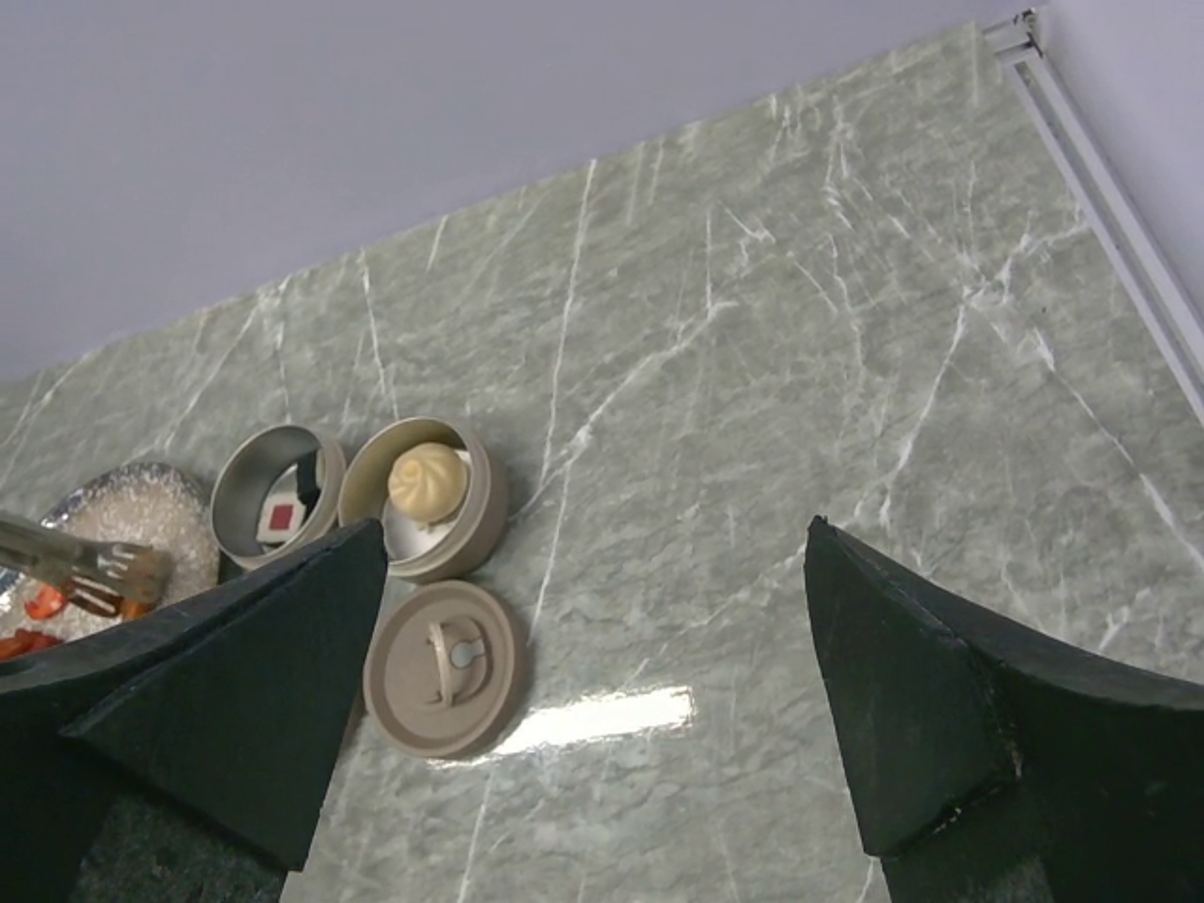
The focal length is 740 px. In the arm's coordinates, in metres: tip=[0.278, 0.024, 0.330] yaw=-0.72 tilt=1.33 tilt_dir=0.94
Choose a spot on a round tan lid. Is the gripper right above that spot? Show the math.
Round tan lid: at (444, 672)
Spot straight below the gripper: (805, 704)
Error right in the image ≈ -0.215 m
Error up in the image ≈ 0.022 m
Image right, in the arm's axes = (cos(yaw), sin(yaw)) = (cos(-0.72), sin(-0.72)) = (0.752, -0.659)
Image up, in the arm's axes = (-sin(yaw), cos(yaw)) = (0.659, 0.752)
Move = error right × image right + error up × image up = -0.215 × (0.752, -0.659) + 0.022 × (0.659, 0.752) = (-0.147, 0.158) m
Goal = tip + move = (0.278, 0.024) + (-0.147, 0.158) = (0.131, 0.182) m
Length of the move = √((-0.147)² + 0.158²) = 0.216 m
Lined up (within 0.02 m)? 0.216 ≥ 0.02, so no
